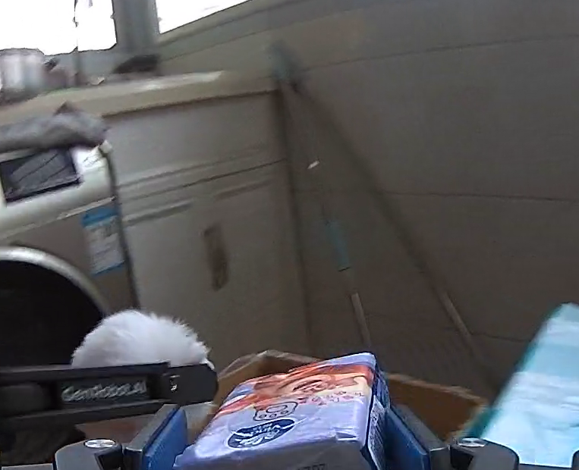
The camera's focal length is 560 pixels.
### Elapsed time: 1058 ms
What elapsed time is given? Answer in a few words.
1058 ms

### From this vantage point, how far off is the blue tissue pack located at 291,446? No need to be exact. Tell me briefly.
Approximately 10 centimetres.

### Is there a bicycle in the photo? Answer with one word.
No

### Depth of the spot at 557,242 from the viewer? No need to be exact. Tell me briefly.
Estimated at 97 centimetres.

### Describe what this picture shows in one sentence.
A gripper holds a shiny purple-blue package in front of an open brown box, with a fluffy white object, a front-loading machine, a cabinet and a tiled wall behind.

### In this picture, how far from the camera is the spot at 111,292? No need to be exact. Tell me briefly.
About 92 centimetres.

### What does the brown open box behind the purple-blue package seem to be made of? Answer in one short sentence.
It seems to be made of cardboard.

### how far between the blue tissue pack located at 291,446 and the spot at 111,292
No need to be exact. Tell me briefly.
Around 87 centimetres.

